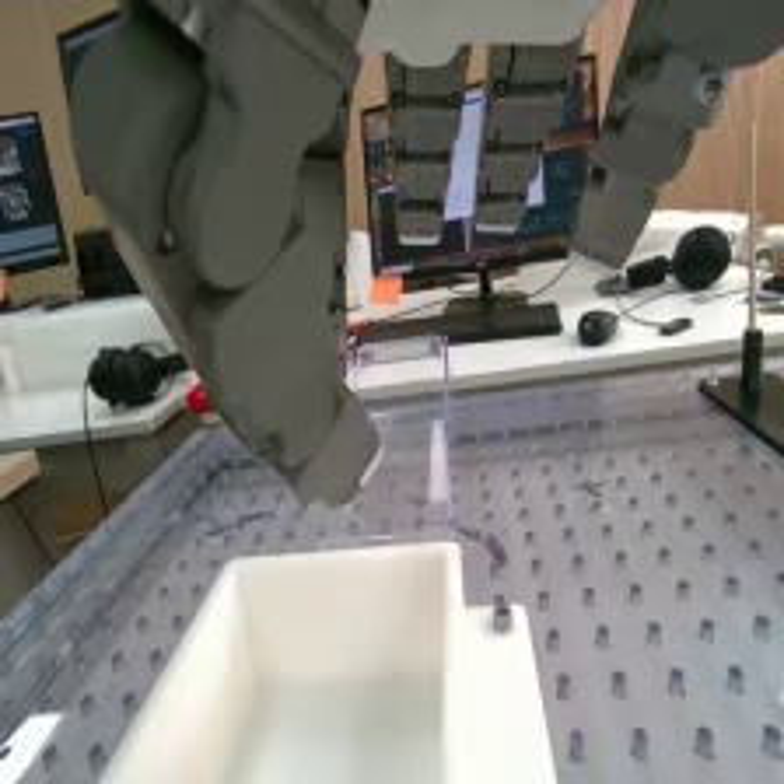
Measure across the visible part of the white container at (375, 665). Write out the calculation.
Physical size ≈ 15.3 cm
Edges: (169, 665), (533, 665)
Apparent size = 533 − 169 = 364 px
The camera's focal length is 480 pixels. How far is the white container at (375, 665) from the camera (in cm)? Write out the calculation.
Depth = focal length × physical size / apparent size = 480 × 15.3 / 364 = 20.2 cm
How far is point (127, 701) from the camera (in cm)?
24.6
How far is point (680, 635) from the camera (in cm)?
22.7
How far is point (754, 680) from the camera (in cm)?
20.2
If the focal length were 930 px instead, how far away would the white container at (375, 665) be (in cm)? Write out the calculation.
Depth = focal length × physical size / apparent size = 930 × 15.3 / 364 = 39.1 cm
